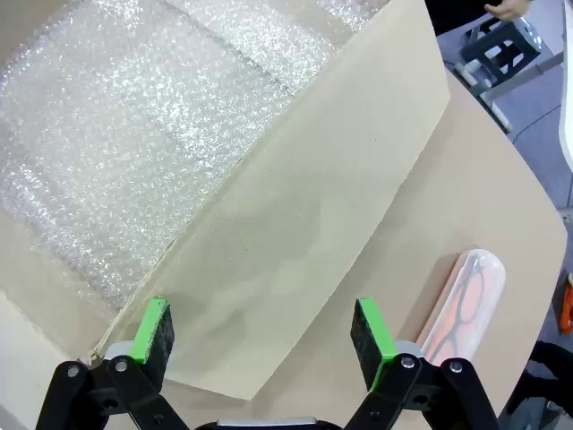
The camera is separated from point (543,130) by 159.3 cm.
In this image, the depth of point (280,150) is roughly 15.9 cm.
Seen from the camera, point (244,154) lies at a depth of 14.8 cm.
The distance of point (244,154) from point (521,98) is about 220.0 cm.
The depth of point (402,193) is 28.3 cm.
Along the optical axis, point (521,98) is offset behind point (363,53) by 138.7 cm.
